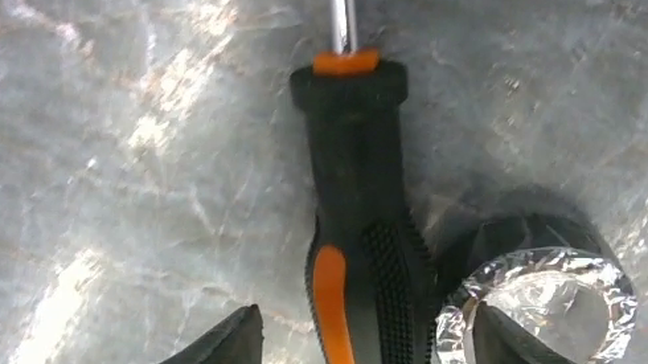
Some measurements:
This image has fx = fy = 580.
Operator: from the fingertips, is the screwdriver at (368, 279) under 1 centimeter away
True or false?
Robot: False
